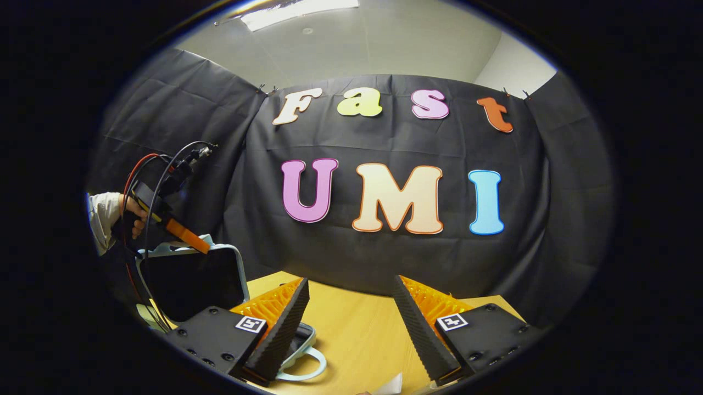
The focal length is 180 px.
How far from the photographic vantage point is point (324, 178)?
74.7cm

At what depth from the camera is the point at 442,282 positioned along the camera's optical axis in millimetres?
605

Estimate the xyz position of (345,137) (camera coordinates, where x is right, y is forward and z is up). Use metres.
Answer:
(-0.035, 0.783, 0.346)

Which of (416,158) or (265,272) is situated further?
(265,272)

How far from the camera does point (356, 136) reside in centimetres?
77.5

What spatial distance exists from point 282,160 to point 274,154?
0.081m

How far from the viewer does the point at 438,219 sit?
64.0 centimetres

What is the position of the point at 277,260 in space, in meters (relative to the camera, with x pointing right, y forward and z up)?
(-0.406, 0.836, -0.357)

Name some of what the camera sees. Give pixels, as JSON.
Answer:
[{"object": "light wooden table", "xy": [356, 335]}, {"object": "office-style ceiling light panel", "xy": [300, 12]}]

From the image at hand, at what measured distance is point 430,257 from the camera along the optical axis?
24.80 inches

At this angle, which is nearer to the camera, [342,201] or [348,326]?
[348,326]

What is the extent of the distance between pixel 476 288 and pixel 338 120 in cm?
114.3

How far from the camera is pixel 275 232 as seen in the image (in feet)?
2.712

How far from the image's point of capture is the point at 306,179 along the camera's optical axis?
2.603 ft

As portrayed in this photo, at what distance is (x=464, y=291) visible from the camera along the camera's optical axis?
57.1 cm

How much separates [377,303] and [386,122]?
940 millimetres

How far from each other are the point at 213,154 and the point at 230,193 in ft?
0.950

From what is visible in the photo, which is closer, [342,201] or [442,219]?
[442,219]
